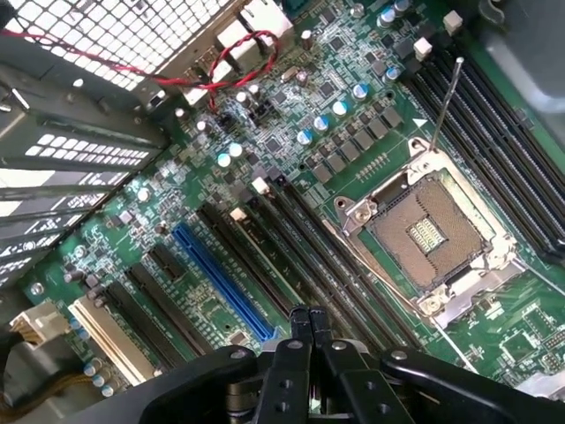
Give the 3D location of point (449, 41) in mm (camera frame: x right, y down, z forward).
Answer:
(89, -92, 182)

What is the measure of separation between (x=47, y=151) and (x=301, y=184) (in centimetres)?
13.0

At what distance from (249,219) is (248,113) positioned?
62 mm

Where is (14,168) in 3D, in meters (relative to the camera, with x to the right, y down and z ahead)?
(-0.098, -0.017, 0.126)

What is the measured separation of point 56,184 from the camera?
0.532 feet

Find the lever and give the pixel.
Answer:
(448, 96)

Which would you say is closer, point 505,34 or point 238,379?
point 238,379

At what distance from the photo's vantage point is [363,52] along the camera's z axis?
0.665 feet

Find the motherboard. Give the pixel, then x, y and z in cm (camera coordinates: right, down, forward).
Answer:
[199, 198], at (-5.2, -1.1, 21.9)

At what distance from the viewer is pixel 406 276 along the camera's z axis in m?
0.21

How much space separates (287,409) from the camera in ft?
0.24

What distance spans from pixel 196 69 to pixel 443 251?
0.18 m

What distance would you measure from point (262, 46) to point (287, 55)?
0.074 feet

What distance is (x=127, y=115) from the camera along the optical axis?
0.18 m

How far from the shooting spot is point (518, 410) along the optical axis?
76 mm

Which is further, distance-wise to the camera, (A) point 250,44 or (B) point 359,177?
(B) point 359,177

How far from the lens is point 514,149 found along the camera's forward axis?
19.8 cm

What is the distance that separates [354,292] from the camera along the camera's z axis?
0.21 m

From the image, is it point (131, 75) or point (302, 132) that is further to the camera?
point (302, 132)
